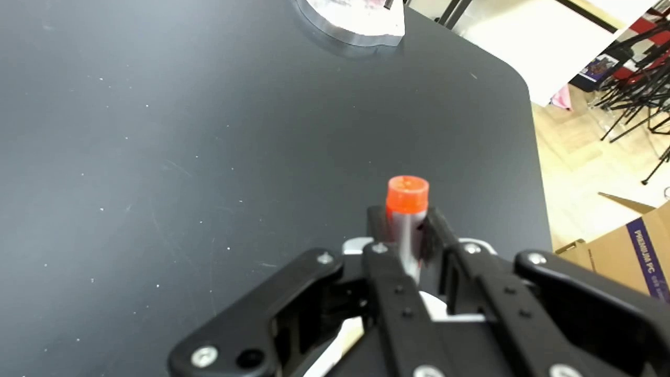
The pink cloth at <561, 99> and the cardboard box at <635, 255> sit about 156 centimeters from each other.
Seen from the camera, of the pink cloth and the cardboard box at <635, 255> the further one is the pink cloth.
